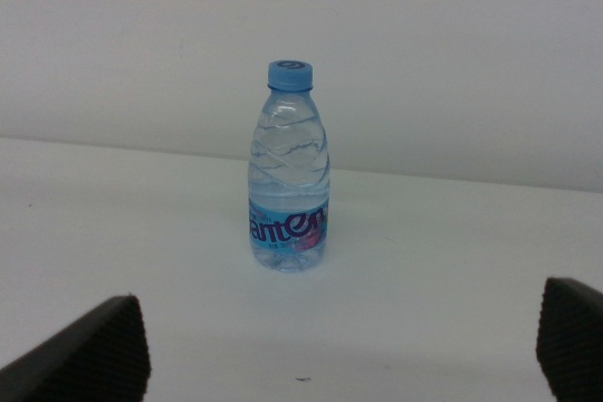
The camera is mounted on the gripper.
Prompt: is the bottle thinner than 30 mm across
A: No
B: Yes
Response: A: No

Prompt: Depth of the bottle from the viewer?
A: 358 mm
B: 235 mm
Response: A: 358 mm

Prompt: Report the longest visible dimension of the bottle.
A: 88 mm
B: 164 mm
Response: B: 164 mm

